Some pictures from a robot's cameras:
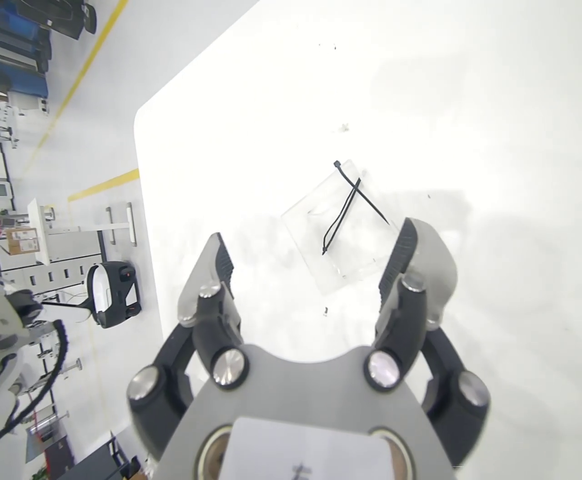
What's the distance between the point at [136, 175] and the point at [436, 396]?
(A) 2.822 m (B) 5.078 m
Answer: (A) 2.822 m
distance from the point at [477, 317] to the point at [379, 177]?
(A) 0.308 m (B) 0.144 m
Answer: (B) 0.144 m
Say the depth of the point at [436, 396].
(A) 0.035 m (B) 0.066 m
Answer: (B) 0.066 m
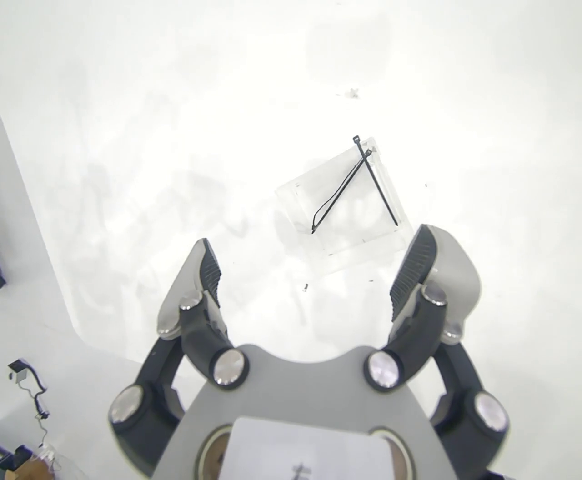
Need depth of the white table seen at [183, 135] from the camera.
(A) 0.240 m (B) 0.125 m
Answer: (A) 0.240 m
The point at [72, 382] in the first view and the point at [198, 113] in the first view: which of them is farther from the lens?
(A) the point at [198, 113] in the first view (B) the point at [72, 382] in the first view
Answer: (B) the point at [72, 382] in the first view
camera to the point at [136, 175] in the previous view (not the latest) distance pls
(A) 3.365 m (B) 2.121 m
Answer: (B) 2.121 m
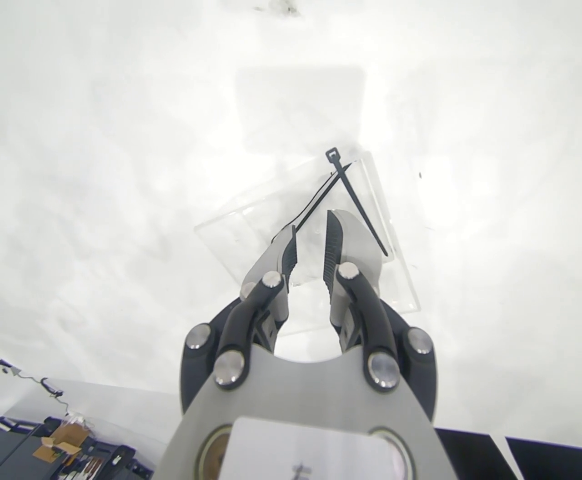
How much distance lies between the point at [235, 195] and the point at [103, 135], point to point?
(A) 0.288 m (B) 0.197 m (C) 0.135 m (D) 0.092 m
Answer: (D) 0.092 m
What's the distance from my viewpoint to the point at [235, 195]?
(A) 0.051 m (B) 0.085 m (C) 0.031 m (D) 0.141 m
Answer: (D) 0.141 m
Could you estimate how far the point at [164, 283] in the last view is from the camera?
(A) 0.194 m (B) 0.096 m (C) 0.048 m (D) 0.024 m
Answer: (A) 0.194 m
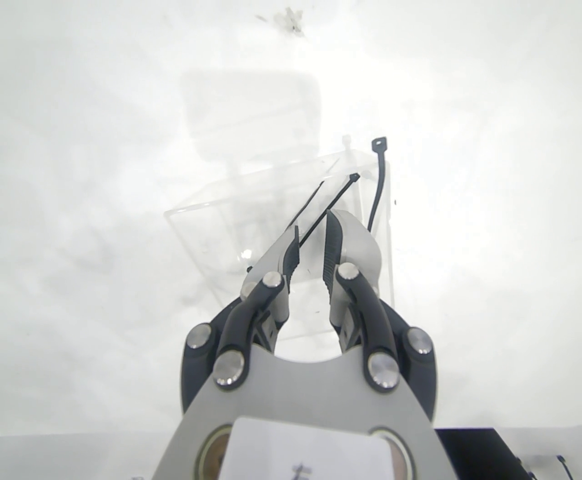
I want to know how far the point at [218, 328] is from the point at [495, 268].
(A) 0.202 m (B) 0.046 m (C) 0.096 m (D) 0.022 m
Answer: (A) 0.202 m
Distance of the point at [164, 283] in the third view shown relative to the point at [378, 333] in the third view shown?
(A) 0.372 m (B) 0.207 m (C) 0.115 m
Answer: (B) 0.207 m
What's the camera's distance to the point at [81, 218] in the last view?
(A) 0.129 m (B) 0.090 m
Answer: (A) 0.129 m
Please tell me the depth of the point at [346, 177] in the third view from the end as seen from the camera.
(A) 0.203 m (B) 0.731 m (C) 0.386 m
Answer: (A) 0.203 m
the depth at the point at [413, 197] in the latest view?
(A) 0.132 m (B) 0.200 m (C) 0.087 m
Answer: (A) 0.132 m
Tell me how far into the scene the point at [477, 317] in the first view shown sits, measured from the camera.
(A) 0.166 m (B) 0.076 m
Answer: (A) 0.166 m
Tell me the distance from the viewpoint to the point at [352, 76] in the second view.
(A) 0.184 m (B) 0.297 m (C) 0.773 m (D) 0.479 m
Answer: (A) 0.184 m
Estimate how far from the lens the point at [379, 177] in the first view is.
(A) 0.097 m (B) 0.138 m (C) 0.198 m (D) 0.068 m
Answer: (C) 0.198 m
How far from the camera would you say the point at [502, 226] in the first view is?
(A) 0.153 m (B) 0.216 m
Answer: (A) 0.153 m
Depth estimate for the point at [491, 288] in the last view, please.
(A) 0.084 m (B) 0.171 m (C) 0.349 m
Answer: (B) 0.171 m
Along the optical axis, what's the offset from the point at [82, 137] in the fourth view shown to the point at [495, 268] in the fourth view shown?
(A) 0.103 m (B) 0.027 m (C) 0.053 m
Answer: (C) 0.053 m
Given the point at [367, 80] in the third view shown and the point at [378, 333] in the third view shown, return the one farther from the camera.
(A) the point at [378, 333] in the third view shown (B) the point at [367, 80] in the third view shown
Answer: (B) the point at [367, 80] in the third view shown
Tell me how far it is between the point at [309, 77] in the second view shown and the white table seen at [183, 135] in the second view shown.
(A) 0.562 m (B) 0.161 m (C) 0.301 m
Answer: (B) 0.161 m
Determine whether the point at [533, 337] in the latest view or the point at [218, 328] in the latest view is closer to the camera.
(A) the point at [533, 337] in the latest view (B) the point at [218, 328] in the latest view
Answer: (B) the point at [218, 328] in the latest view
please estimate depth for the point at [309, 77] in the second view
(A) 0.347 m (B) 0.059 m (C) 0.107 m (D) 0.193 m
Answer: (D) 0.193 m
